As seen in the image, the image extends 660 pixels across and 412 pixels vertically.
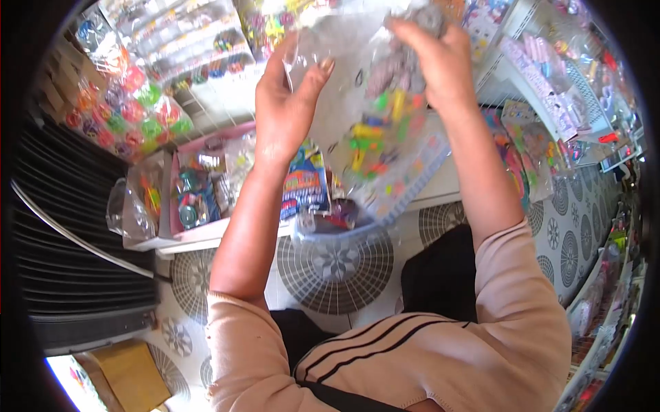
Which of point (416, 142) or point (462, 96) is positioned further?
point (416, 142)

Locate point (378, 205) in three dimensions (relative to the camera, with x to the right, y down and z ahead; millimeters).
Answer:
(109, -8, 505)

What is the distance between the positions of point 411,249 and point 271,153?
2.032ft

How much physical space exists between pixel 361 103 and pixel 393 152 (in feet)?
0.484

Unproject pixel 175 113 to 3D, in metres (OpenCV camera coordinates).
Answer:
(-0.427, -0.260, 0.407)

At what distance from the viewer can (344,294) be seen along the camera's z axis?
0.650m

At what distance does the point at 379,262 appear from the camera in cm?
67.8

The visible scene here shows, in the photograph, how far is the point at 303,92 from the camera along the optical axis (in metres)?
0.161

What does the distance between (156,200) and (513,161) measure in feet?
4.301

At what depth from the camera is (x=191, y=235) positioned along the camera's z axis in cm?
51.9

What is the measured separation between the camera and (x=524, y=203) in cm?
62.2

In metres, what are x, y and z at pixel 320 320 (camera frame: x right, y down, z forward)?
(-0.042, 0.372, 0.634)

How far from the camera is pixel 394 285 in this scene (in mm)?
643

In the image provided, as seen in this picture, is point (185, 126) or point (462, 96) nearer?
point (462, 96)

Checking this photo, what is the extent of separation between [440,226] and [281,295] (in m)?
0.613

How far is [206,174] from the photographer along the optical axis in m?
0.523

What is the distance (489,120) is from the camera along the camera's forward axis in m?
0.698

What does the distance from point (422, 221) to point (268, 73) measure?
0.688 m

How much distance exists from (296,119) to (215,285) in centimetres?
22.3

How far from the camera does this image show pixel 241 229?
211 mm
